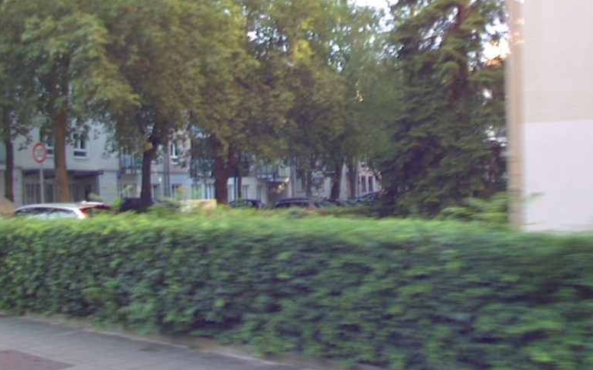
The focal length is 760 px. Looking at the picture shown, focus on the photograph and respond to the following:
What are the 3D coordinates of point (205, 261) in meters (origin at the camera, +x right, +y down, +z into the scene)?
(-0.83, 0.69, 7.01)

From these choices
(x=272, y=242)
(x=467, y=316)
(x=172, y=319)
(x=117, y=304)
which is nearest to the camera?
(x=467, y=316)

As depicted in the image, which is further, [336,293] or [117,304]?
[117,304]

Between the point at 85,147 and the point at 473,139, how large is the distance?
2854cm

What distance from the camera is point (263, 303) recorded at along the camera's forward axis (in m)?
6.61

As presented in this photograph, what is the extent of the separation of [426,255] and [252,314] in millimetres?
1949

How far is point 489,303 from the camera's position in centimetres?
500

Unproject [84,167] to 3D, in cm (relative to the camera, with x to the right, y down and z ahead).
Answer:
(-1268, -100, 4584)

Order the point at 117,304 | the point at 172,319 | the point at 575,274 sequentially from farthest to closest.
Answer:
1. the point at 117,304
2. the point at 172,319
3. the point at 575,274

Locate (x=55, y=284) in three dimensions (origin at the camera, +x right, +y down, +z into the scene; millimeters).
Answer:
(-2827, 1140, 8933)

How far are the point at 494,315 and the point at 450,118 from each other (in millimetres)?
20419

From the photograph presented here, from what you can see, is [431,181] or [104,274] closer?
[104,274]

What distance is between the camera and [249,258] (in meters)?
6.58

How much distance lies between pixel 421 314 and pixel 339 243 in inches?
35.1

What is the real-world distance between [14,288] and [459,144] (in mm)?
17274

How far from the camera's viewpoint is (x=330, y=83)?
26.7 meters

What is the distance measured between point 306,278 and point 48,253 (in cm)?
397

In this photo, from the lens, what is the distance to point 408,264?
540 centimetres

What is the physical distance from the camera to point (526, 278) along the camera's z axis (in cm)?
484

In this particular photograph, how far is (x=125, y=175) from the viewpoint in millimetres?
49634

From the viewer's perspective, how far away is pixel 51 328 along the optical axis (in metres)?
9.04

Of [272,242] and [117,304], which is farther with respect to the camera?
[117,304]

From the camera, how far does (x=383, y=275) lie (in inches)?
217
